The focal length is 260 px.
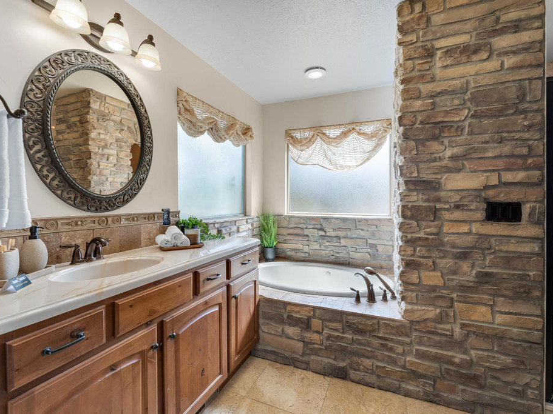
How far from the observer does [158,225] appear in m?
1.95

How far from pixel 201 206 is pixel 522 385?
2637mm

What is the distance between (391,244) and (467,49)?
6.43 feet

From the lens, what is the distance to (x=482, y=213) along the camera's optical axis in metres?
1.59

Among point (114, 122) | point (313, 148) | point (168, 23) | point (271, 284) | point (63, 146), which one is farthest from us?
point (313, 148)

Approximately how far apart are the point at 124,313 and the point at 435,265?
5.77 ft

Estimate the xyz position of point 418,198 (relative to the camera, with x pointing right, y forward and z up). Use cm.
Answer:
(93, 172, 6)

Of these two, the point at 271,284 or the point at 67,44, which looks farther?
the point at 271,284

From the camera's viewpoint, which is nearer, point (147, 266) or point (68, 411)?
point (68, 411)

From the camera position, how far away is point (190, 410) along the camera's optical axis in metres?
1.41

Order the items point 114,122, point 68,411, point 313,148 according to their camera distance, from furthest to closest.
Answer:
point 313,148
point 114,122
point 68,411

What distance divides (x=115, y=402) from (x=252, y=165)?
8.82 ft

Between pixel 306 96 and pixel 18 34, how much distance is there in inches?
106

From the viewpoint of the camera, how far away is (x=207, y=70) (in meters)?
2.48

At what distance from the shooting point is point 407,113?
173cm

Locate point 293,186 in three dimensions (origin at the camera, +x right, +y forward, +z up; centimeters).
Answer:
(23, 351, 28)

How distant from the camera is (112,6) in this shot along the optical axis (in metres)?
1.62

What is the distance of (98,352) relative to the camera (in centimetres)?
98

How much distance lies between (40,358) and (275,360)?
1663mm

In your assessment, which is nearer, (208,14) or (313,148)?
(208,14)

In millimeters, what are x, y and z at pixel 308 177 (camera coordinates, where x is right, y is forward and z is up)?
(423, 3441, 387)

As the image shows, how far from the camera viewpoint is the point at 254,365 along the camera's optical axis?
205 cm

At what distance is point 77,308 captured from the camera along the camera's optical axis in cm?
90
